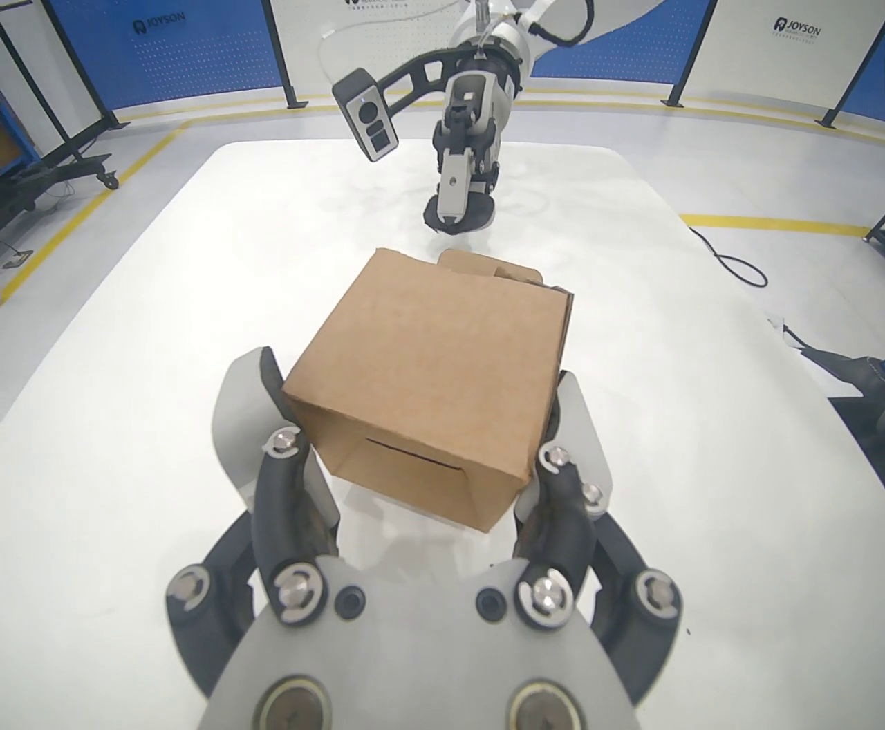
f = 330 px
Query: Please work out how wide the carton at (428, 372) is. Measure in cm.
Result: 7.8
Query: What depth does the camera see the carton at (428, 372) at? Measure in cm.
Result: 10.3
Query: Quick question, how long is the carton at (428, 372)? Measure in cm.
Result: 11.0
